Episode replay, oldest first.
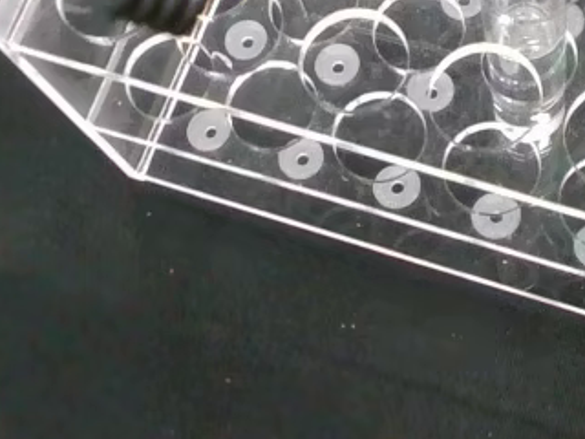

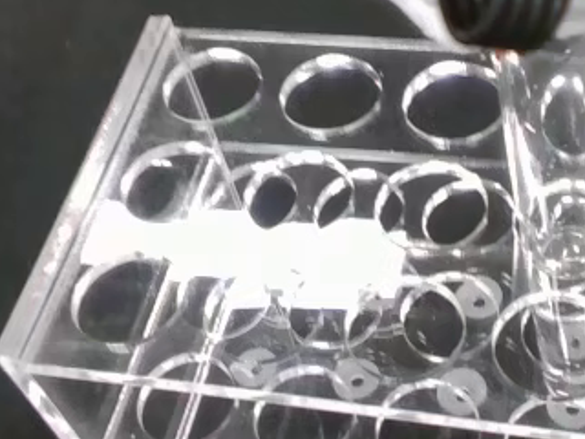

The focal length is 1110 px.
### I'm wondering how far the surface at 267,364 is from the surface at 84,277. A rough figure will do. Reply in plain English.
The vector from the surface at 84,277 to the surface at 267,364 has a length of 66 millimeters.

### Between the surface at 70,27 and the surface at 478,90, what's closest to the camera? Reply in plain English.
Looking at the surface at 70,27 and the surface at 478,90, the camera sits closer to the surface at 478,90.

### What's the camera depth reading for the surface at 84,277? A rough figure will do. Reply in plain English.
The distance between the lens and the surface at 84,277 is 203 millimeters.

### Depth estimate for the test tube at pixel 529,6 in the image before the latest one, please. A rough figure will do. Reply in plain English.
The depth of the test tube at pixel 529,6 in the image before the latest one is 197 millimeters.

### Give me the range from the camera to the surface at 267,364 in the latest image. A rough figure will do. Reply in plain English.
In camera coordinates, the surface at 267,364 in the latest image has a depth of 256 millimeters.

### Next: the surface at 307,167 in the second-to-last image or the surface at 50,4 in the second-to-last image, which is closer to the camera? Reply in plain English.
Comparing the surface at 307,167 in the second-to-last image and the surface at 50,4 in the second-to-last image, the smaller distance from the camera belongs to the surface at 50,4 in the second-to-last image.

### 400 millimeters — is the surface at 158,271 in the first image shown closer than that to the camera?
yes

